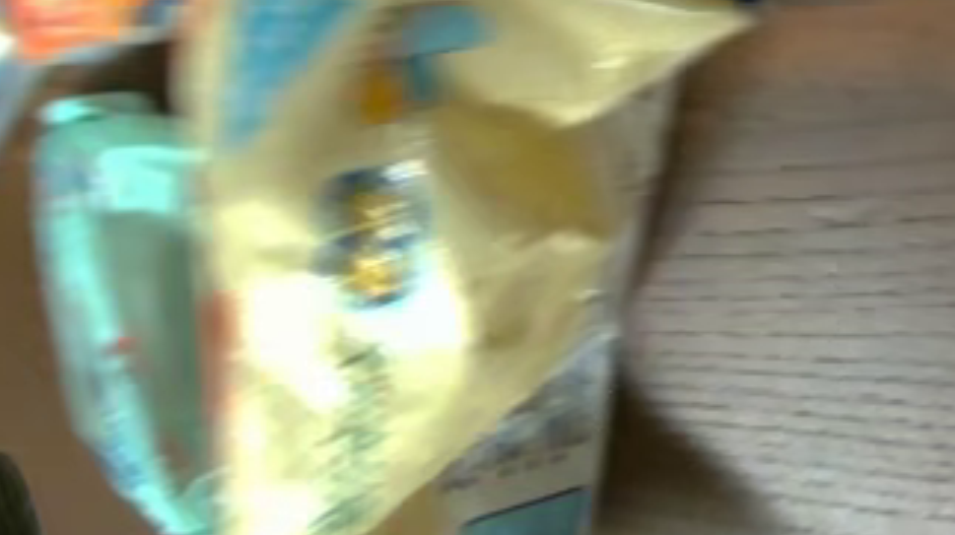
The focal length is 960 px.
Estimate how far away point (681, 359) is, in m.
0.195
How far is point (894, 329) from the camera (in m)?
0.173
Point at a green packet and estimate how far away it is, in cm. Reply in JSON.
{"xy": [113, 161], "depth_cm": 20.6}
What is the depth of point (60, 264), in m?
0.216
